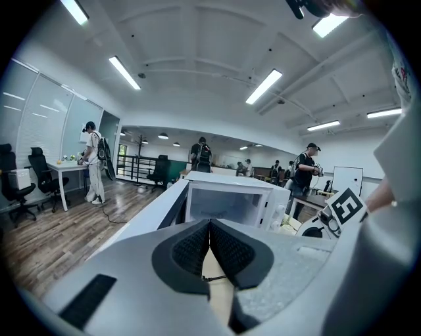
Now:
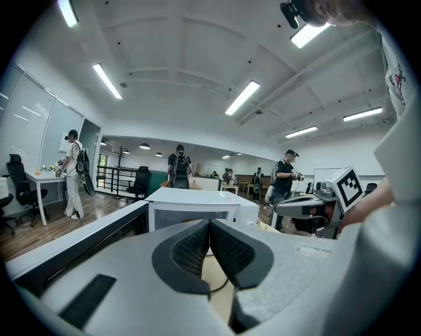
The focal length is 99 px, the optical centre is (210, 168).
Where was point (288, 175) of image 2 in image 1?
[311, 168]
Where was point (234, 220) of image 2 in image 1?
[266, 203]
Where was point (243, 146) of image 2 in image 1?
[262, 137]
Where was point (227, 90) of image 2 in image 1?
[247, 78]
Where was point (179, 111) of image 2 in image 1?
[197, 101]
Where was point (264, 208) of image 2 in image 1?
hidden
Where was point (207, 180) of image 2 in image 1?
[225, 170]
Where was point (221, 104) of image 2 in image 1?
[241, 92]
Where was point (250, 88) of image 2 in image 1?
[271, 76]
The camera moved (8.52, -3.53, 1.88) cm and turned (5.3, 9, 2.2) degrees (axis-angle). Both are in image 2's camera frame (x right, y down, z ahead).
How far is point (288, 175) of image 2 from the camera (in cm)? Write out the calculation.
In image 1: (311, 168)
Lens distortion: too large to triangulate
Depth by eye ≈ 173.4 cm
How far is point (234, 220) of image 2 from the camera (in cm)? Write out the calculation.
In image 1: (266, 203)
Lens distortion: too large to triangulate
Depth by eye ≈ 38.0 cm
